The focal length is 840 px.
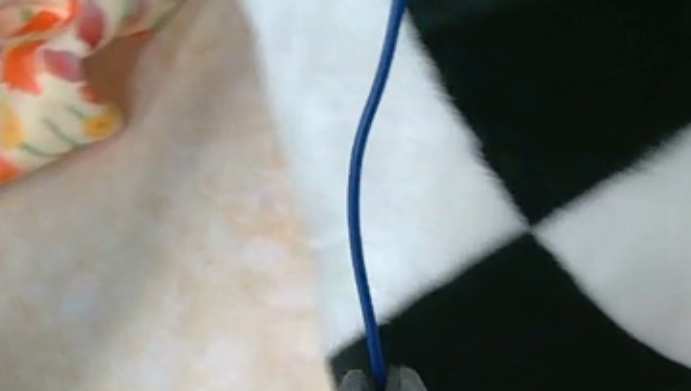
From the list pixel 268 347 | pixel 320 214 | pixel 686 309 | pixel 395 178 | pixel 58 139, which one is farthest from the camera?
pixel 58 139

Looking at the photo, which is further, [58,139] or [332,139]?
[58,139]

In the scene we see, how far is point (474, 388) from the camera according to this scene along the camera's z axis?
0.25 metres

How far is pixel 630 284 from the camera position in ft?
0.69

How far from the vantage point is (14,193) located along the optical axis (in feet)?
1.82

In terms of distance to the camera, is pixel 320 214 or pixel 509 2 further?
pixel 320 214

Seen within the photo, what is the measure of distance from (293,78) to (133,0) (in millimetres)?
236

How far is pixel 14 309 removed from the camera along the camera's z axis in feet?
1.75

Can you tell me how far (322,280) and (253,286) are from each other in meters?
0.18

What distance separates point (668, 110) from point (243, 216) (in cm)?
30.0

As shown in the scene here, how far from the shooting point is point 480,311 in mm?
232

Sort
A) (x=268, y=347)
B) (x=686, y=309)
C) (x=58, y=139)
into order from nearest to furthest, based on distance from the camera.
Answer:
(x=686, y=309) → (x=268, y=347) → (x=58, y=139)

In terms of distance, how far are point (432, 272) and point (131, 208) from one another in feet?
1.01

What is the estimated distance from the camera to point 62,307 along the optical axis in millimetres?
515

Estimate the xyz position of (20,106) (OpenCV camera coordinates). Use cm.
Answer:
(-18.3, -4.9, 49.1)

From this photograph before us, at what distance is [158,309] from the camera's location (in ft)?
1.57

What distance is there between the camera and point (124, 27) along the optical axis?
1.576 feet

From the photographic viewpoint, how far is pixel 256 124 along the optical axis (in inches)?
18.69

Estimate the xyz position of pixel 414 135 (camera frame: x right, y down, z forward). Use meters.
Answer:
(0.020, -0.016, 0.232)

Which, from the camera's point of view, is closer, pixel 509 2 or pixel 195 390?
pixel 509 2

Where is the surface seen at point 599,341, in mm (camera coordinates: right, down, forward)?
(72, 41, 229)

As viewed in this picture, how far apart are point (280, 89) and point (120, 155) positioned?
0.26 meters

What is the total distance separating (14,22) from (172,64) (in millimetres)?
118
